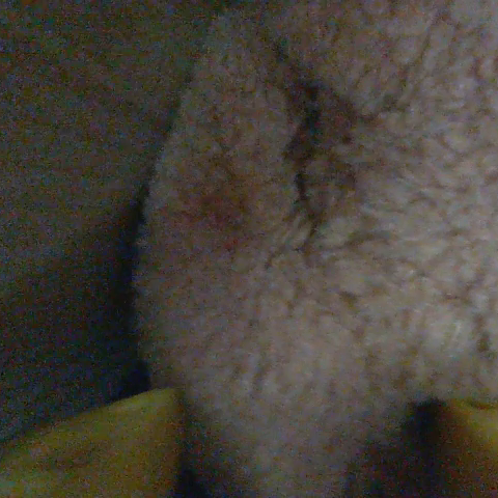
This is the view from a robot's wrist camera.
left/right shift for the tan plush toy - 1.5 cm right.
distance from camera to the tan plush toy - 7.6 cm.
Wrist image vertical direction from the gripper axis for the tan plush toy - Up.
